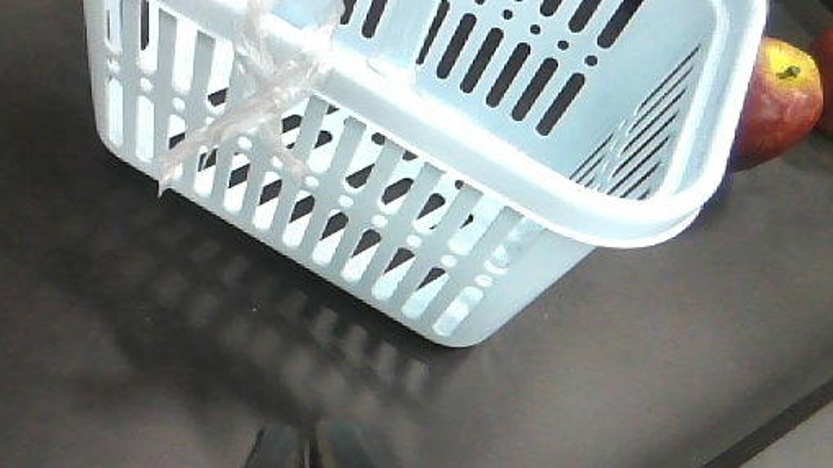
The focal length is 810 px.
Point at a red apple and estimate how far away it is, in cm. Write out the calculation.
Location: (783, 99)
Edge pixels: (768, 158), (798, 50)
Span in pixels = √((798 - 768)² + (158 - 50)²) = 112 px
True span ≈ 6.2 cm
Depth = focal length × true span / span in pixels = 810 × 6.2 / 112 = 44.8 cm
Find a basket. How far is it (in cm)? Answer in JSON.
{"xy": [517, 105], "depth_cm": 46.0}
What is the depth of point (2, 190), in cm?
38.6
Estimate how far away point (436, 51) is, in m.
0.45
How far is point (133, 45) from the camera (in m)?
0.31
